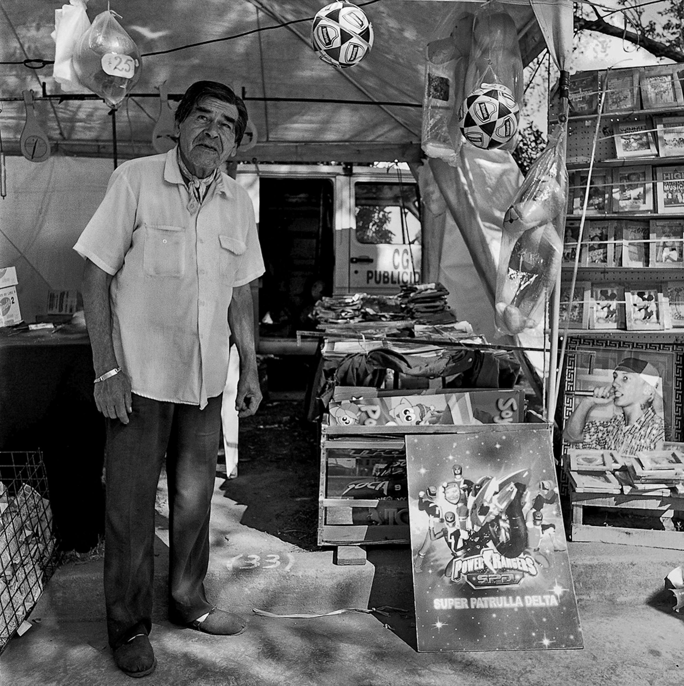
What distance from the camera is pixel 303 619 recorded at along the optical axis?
348 cm

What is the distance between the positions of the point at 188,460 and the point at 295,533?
111 centimetres

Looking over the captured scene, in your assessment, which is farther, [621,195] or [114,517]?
[621,195]

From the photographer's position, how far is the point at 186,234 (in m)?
2.92

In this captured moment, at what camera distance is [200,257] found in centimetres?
294

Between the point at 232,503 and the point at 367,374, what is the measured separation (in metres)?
1.21

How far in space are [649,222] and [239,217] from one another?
92.4 inches

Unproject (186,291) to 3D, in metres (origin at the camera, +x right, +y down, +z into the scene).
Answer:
(-0.61, -0.20, 2.92)

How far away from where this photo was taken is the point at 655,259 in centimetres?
407

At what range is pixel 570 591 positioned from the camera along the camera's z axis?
3254mm

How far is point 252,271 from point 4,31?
335 cm

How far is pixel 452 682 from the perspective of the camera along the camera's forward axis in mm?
2938

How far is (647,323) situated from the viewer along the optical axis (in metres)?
4.11

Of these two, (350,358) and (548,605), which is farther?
(350,358)

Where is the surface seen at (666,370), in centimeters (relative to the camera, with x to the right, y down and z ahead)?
(183, 15, 418)

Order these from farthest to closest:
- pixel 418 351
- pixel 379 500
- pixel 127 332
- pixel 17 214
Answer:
pixel 17 214 > pixel 418 351 > pixel 379 500 > pixel 127 332

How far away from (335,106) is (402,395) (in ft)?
10.6

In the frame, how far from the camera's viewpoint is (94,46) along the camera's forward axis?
13.1 feet

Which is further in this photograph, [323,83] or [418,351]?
[323,83]

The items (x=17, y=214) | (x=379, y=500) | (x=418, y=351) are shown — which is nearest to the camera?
(x=379, y=500)

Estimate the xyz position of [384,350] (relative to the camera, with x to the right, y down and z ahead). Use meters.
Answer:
(0.25, 0.04, 4.36)

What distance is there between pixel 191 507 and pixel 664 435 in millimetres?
2680

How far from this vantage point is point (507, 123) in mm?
3521
